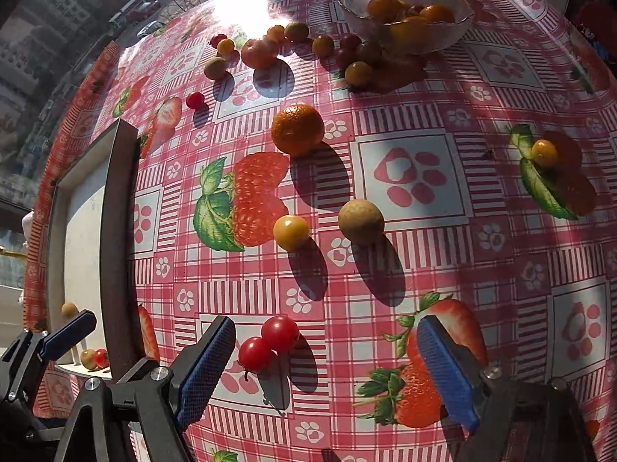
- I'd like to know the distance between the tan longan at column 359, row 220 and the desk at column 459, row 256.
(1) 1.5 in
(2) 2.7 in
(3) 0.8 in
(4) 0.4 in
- 2
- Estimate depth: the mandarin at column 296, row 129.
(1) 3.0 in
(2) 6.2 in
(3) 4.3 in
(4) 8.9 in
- 2
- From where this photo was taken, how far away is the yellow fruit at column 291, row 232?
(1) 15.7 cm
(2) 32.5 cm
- 1
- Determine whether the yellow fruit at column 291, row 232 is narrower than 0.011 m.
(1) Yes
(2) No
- 2
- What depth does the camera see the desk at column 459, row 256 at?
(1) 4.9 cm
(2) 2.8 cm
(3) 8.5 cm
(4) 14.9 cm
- 4
